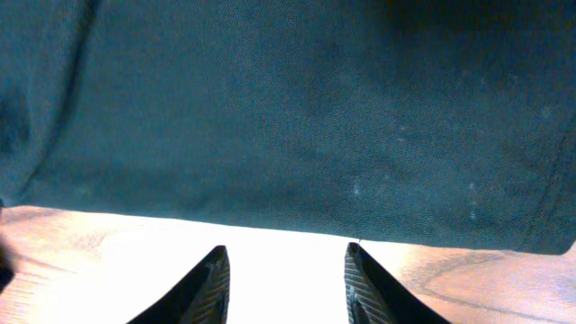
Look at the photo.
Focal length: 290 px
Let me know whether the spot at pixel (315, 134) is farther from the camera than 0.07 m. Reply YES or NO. YES
